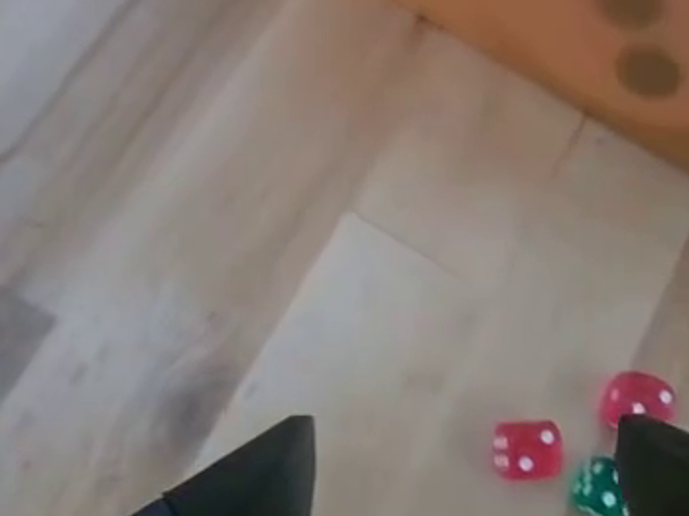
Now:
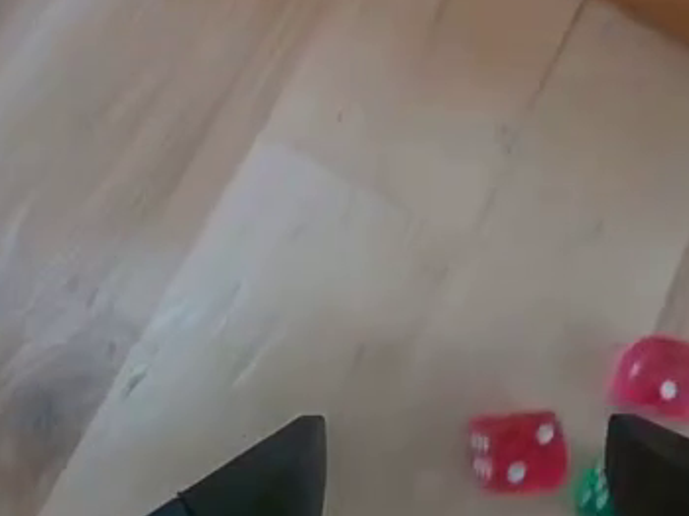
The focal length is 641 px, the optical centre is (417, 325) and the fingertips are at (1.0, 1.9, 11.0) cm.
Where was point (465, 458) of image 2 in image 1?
[488, 453]
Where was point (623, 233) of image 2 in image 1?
[607, 294]
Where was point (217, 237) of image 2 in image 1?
[314, 286]
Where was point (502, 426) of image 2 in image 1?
[517, 430]
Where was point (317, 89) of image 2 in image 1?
[389, 182]
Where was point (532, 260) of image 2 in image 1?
[539, 312]
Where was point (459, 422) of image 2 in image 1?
[484, 426]
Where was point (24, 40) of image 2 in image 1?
[185, 144]
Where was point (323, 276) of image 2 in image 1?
[387, 317]
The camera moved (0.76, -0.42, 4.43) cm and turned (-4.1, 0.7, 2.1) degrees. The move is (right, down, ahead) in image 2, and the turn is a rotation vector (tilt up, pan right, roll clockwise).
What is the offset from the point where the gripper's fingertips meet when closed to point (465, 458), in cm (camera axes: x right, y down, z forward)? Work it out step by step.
In image 1: (488, 453)
Lens distortion: small
Corrected for the turn = (488, 453) rotated by (4.1, -0.7, -2.1) degrees = (483, 403)
Parallax in y = 403 - 458 = -55 px
Pixels from centre = 403 - 325 = 78 px
Depth = (focal length * move down - pixels from centre * move ahead) / parallax = (641 * (-0.42) - 78 * 4.43) / (-55) = (-269.22 - 345.54) / (-55) = -614.76 / (-55) = 11.2 cm
Right of the camera = (x - centre x) * depth / focal length = (465 - 417) * 11.2 / 641 = 0.8 cm
Down from the camera = (y - centre y) * depth / focal length = (458 - 325) * 11.2 / 641 = 2.3 cm
Offset = (right, down, depth) - fingertips = (0.8, 2.3, 11.2) - (1.0, 1.9, 11.0) = (-0.2, 0.4, 0.2) cm
Would the fingertips close on that exact spot? yes
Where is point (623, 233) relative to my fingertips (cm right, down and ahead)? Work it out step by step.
In image 1: (607, 294)
Lens distortion: small
Corrected for the turn = (607, 294) rotated by (4.1, -0.7, -2.1) degrees = (598, 241)
Parallax in x = 598 - 623 = -25 px
Pixels from centre = 598 - 417 = 181 px
Depth = (focal length * move right - pixels from centre * move ahead) / parallax = (641 * 0.76 - 181 * 4.43) / (-25) = (487.16 - 801.83) / (-25) = -314.67 / (-25) = 12.6 cm
Right of the camera = (x - centre x) * depth / focal length = (623 - 417) * 12.6 / 641 = 4.0 cm
Down from the camera = (y - centre y) * depth / focal length = (233 - 325) * 12.6 / 641 = -1.8 cm
Offset = (right, down, depth) - fingertips = (4.0, -1.8, 12.6) - (1.0, 1.9, 11.0) = (3.0, -3.7, 1.6) cm
Would the fingertips close on that exact spot? no
